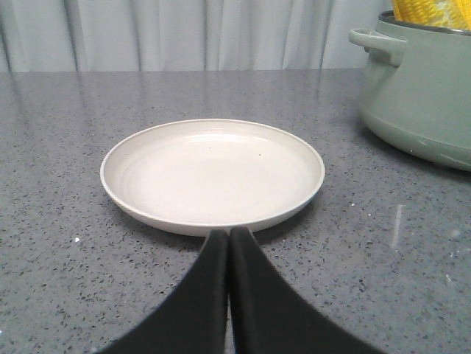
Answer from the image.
(1) You're trying to reach the pot at pixel (414, 101). Move left or right? Use a full sentence.
Solution: From the hand's current position, the pot at pixel (414, 101) is to the right.
(2) Check: the corn at pixel (452, 14) lies to the left of the end effector?
Solution: no
(3) my fingertips and the white plate at pixel (188, 177): how far apart in meters? Use a full sentence.
Solution: Measured at the fingertips, my distance to the white plate at pixel (188, 177) is 0.225m.
(4) find the forward offset of the pot at pixel (414, 101) from the fingertips along the tool axis
(in meters) Use a full sentence.
Solution: For the fingertips to be even with the pot at pixel (414, 101), the arm must advance 0.241m.
(5) Determine the axial distance between the fingertips and the corn at pixel (452, 14). (in meters) Use a full sentence.
Solution: The approach-axis offset between the TCP and the corn at pixel (452, 14) is 0.264m.
